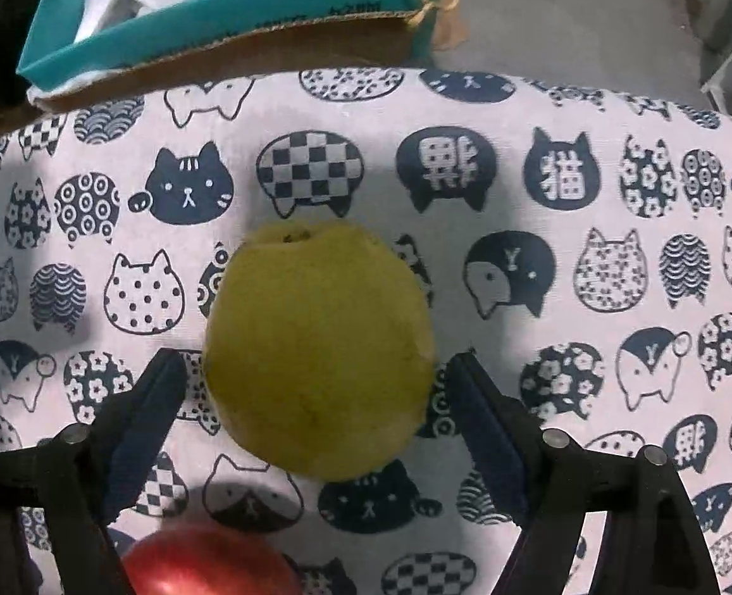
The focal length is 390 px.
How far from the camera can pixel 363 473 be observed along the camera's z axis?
0.111m

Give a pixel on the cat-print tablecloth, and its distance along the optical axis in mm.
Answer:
[613,199], 143 mm

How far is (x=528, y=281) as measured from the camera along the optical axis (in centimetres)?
14.9

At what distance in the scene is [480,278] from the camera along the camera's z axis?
0.149 meters

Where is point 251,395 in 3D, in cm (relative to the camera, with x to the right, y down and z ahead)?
(-2.9, 2.6, 9.5)

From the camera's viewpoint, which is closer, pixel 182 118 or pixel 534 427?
pixel 534 427

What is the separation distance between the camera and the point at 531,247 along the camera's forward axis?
0.484 ft

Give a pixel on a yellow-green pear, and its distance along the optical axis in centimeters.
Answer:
(320, 352), 9.0 centimeters

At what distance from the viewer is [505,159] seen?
0.460 ft

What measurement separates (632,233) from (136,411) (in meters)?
0.195

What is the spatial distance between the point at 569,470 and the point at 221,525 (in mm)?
140

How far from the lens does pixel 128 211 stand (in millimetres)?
144

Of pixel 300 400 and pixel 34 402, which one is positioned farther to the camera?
pixel 34 402

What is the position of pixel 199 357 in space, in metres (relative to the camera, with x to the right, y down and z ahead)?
(-0.067, 0.026, 0.148)

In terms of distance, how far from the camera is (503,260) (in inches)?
5.85

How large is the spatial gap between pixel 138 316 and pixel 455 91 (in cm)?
16.3

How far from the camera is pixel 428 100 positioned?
0.451 feet

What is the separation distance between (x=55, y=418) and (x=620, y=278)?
27.1cm

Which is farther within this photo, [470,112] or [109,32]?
[109,32]
